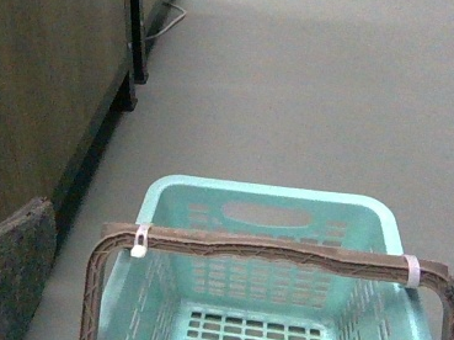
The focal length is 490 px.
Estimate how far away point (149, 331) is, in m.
0.535
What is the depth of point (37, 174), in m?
0.643
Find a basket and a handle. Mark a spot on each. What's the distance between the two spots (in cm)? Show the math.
Basket: at (201, 323), depth ≈ 64.5 cm
Handle: at (198, 243), depth ≈ 37.1 cm
Offset across the image ≈ 17.9 cm
Depth offset = 64.5 − 37.1 = 27.4 cm
Total distance = √(offset across the image² + depth offset²) = √(17.9² + 27.4²) = 32.7 cm
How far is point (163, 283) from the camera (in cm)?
58.1
